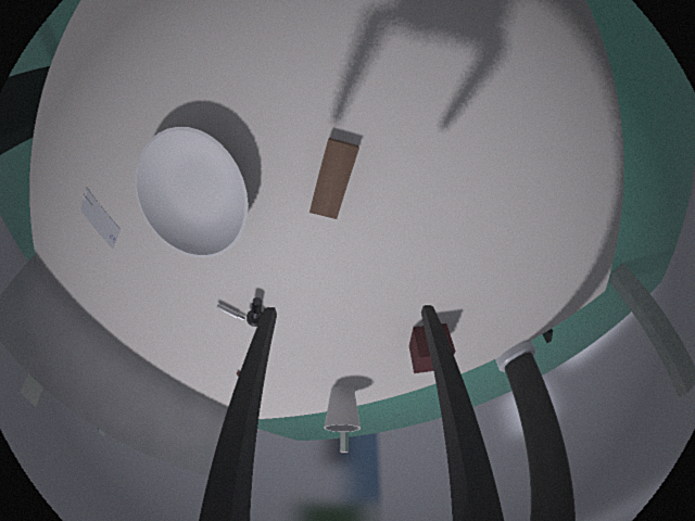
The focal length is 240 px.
the bowl located at (191, 192) / the block located at (333, 177) distance	14 cm
pixel (495, 233)/pixel (80, 313) farther from lens	Pixel (80, 313)
the block located at (333, 177) range from camera	18 cm
the bowl located at (191, 192) range from camera	19 cm
